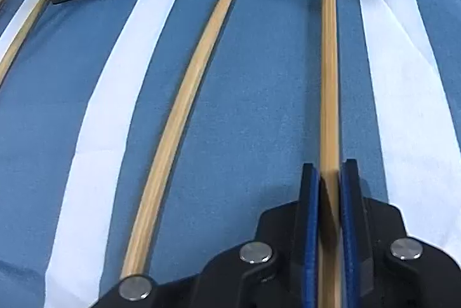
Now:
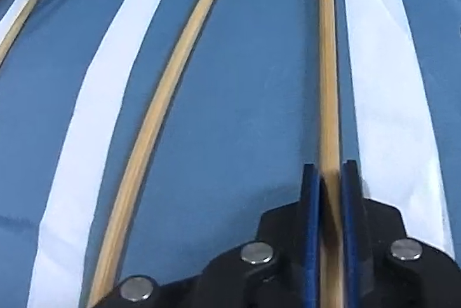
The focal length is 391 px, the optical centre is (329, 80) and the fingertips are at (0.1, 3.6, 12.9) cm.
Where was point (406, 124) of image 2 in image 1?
[436, 168]
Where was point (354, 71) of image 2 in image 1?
[378, 109]
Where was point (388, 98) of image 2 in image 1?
[417, 140]
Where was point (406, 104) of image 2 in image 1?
[436, 145]
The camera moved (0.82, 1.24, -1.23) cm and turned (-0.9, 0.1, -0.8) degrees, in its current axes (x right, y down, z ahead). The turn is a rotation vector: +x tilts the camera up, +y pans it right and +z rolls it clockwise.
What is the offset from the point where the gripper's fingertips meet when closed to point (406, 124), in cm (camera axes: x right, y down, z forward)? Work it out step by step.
Same point in image 1: (436, 168)
Lens distortion: small
Without the rotation = (436, 168) rotated by (0.9, -0.1, 0.8) degrees = (434, 163)
Parallax in y = 163 - 124 = 39 px
Pixels from centre = 163 - 80 = 83 px
Depth = (focal length · move down - pixels from centre · move ahead) / parallax = (391 · 1.24 - 83 · (-1.23)) / 39 = (484.84 - (-102.09)) / 39 = 586.93 / 39 = 15.0 cm
Right of the camera = (x - centre x) · depth / focal length = (406 - 329) · 15.0 / 391 = 3.0 cm
Down from the camera = (y - centre y) · depth / focal length = (124 - 80) · 15.0 / 391 = 1.7 cm
Offset = (right, down, depth) - fingertips = (3.0, 1.7, 15.0) - (0.1, 3.6, 12.9) = (2.9, -1.9, 2.1) cm
Between the fingers? no
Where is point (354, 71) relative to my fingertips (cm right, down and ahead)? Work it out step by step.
Same point in image 1: (378, 109)
Lens distortion: small
Without the rotation = (378, 109) rotated by (0.9, -0.1, 0.8) degrees = (377, 104)
Parallax in y = 104 - 71 = 33 px
Pixels from centre = 104 - 80 = 24 px
Depth = (focal length · move down - pixels from centre · move ahead) / parallax = (391 · 1.24 - 24 · (-1.23)) / 33 = (484.84 - (-29.52)) / 33 = 514.36 / 33 = 15.6 cm
Right of the camera = (x - centre x) · depth / focal length = (354 - 329) · 15.6 / 391 = 1.0 cm
Down from the camera = (y - centre y) · depth / focal length = (71 - 80) · 15.6 / 391 = -0.4 cm
Offset = (right, down, depth) - fingertips = (1.0, -0.4, 15.6) - (0.1, 3.6, 12.9) = (0.9, -4.0, 2.7) cm
Between the fingers? no
